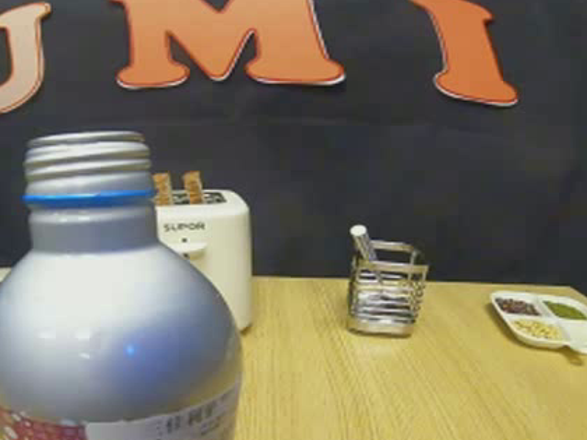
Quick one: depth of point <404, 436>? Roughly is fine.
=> Looks like 12 in.
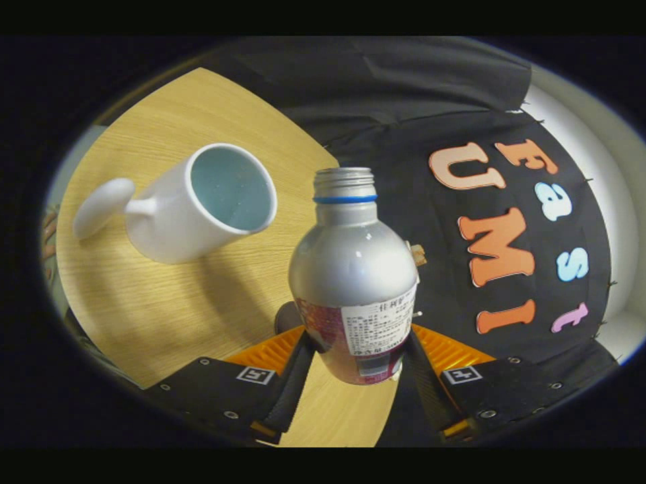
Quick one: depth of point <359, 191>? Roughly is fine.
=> Looks like 4 in.
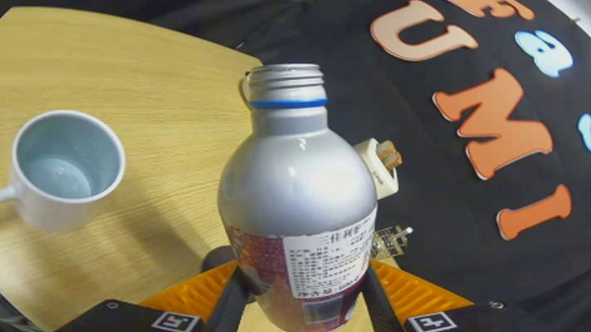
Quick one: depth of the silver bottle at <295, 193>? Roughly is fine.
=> Looks like 4 in.
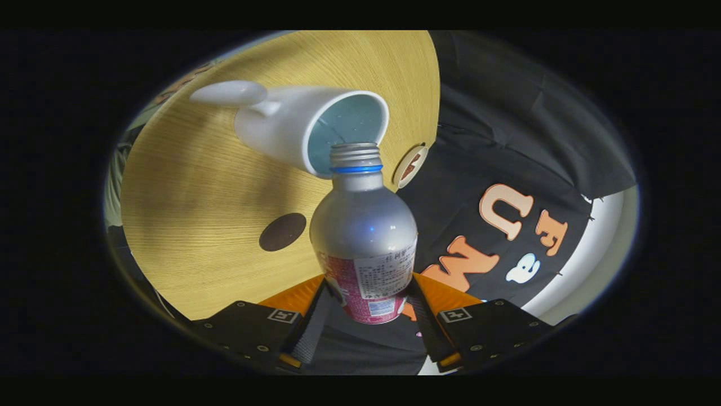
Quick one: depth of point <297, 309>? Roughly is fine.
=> Looks like 3 in.
